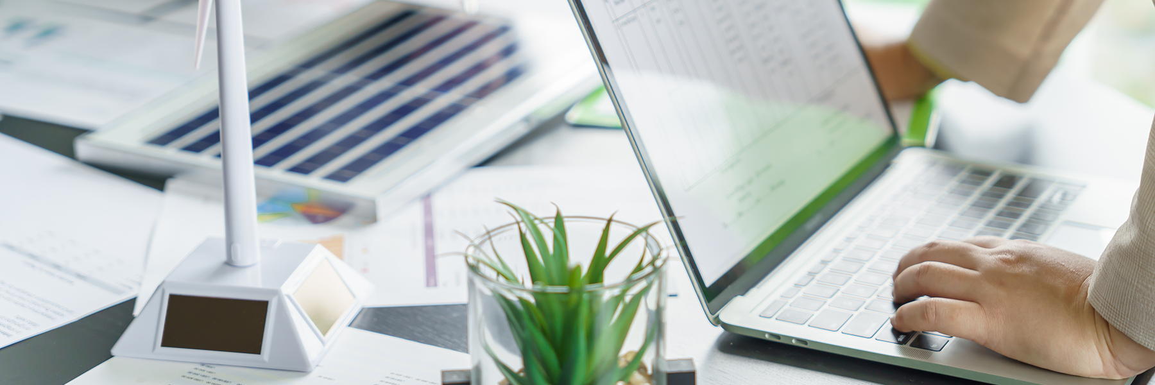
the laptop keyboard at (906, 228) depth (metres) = 0.702
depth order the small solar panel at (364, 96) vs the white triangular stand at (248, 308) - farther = small solar panel
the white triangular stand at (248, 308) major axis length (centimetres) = 13.7
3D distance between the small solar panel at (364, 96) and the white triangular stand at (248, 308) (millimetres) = 327
